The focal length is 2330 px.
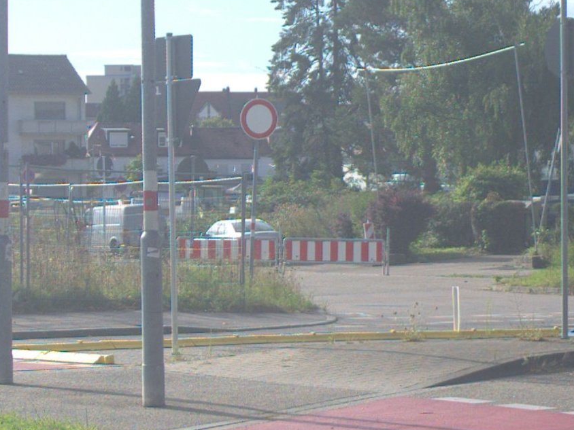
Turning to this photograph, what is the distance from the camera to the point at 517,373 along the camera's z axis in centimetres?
2037

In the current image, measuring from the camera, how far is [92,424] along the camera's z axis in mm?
15896

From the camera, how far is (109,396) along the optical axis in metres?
18.4

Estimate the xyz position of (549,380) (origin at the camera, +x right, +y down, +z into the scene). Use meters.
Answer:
(2.25, 1.41, 20.10)

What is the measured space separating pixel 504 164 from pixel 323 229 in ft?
20.1

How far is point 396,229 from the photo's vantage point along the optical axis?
6904cm

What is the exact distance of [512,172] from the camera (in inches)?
2930

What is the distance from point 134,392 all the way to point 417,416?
265 cm

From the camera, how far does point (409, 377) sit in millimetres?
20088

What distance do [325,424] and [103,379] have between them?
4.15 metres

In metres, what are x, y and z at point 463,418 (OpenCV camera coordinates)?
(1.27, 1.46, 16.91)

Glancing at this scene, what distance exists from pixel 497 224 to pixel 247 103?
120 feet

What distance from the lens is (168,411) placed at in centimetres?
1719

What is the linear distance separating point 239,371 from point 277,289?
40.1 ft

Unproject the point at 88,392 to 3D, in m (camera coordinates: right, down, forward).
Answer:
(-1.59, 1.42, 18.63)

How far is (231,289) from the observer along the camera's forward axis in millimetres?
32935

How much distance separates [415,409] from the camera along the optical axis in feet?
57.4

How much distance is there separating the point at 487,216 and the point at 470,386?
52.5m
